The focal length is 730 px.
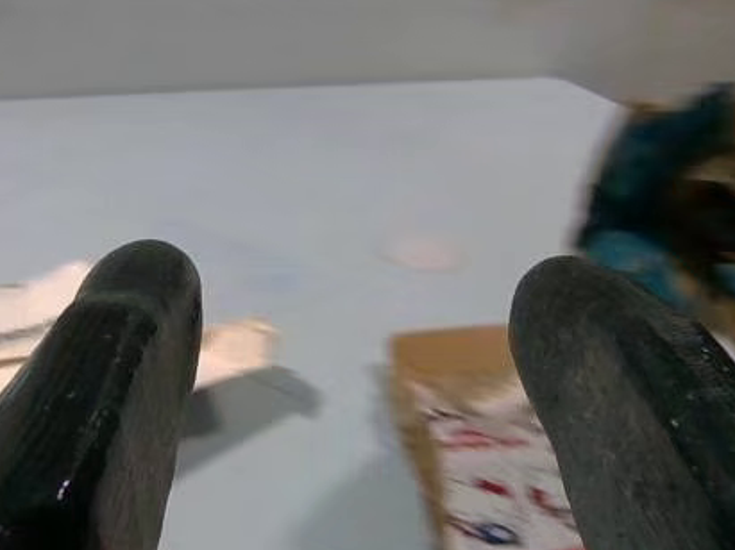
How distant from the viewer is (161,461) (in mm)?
81

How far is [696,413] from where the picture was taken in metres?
0.069

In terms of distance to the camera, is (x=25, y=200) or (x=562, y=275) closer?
(x=562, y=275)

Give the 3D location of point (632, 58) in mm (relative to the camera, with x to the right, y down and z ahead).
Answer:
(341, -282, 949)

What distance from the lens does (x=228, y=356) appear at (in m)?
0.287

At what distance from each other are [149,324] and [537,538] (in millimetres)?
206

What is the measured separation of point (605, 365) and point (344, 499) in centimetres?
19.6

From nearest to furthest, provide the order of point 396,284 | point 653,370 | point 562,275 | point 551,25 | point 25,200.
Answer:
point 653,370 < point 562,275 < point 396,284 < point 25,200 < point 551,25

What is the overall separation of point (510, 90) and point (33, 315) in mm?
665

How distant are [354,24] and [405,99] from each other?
4.36 inches

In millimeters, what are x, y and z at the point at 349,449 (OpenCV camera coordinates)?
(-7, 67, 285)

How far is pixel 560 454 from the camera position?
0.096 metres

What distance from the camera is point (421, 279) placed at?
1.352 feet

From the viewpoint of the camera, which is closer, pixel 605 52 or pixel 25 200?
pixel 25 200

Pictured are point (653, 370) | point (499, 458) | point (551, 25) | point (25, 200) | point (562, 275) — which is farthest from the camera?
point (551, 25)

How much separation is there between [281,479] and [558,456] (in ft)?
0.615

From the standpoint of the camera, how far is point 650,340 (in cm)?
7.7

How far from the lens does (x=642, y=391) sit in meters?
0.074

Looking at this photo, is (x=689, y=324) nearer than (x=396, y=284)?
Yes

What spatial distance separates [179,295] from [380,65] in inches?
31.63

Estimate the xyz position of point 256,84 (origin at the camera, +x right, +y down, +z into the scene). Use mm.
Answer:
(-130, -223, 831)

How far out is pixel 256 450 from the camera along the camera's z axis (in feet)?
0.917

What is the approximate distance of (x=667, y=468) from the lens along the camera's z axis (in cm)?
6.9
